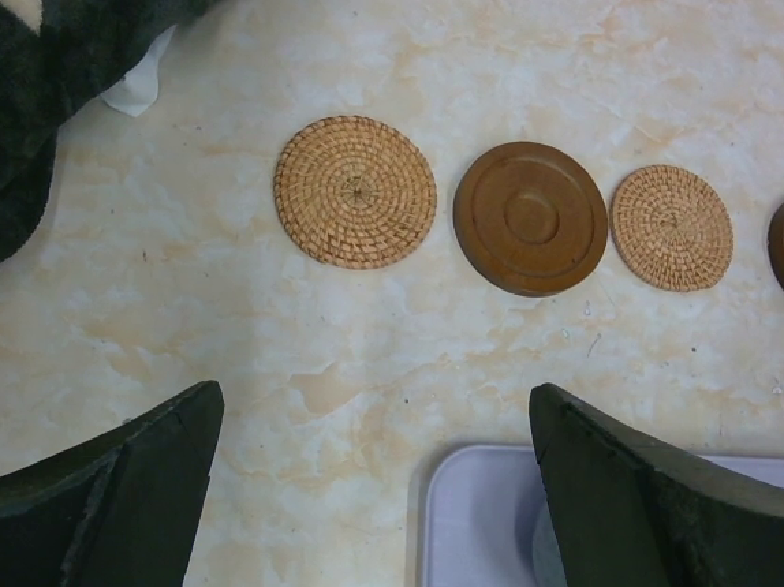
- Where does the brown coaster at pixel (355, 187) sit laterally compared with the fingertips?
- left by 0.014 meters
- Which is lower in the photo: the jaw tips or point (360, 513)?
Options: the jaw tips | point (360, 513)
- point (360, 513)
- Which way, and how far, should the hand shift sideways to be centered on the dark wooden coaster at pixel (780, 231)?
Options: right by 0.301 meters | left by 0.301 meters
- right by 0.301 meters
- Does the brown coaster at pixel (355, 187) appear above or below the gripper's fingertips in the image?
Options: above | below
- above
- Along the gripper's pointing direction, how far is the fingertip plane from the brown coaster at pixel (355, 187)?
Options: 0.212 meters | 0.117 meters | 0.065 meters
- 0.212 meters
